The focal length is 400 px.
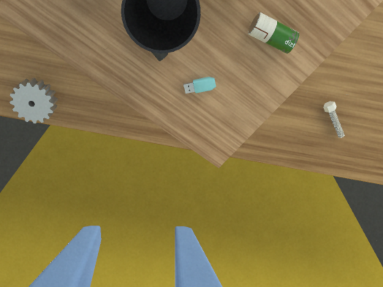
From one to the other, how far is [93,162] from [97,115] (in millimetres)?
561

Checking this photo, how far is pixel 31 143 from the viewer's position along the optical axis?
128.8cm

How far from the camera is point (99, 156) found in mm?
1084

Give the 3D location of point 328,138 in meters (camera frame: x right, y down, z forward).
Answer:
(0.179, -0.006, 0.529)

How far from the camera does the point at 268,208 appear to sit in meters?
1.030

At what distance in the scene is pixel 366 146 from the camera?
1.753 ft

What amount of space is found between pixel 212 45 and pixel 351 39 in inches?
6.24

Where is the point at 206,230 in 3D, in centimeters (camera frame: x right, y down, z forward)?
(3.4, 19.9, 90.2)

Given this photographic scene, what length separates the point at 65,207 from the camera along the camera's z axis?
87.6 centimetres

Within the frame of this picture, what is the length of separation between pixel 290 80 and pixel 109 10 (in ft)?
0.751

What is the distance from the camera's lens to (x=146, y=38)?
39.7 centimetres

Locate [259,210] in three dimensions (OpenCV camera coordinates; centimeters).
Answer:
(17.1, 16.9, 101.6)

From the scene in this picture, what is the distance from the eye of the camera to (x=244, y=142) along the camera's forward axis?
533 millimetres

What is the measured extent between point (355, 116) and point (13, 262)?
0.622 m

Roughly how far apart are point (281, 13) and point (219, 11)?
69mm

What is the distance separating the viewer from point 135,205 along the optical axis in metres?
0.931

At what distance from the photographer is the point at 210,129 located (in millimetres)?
524
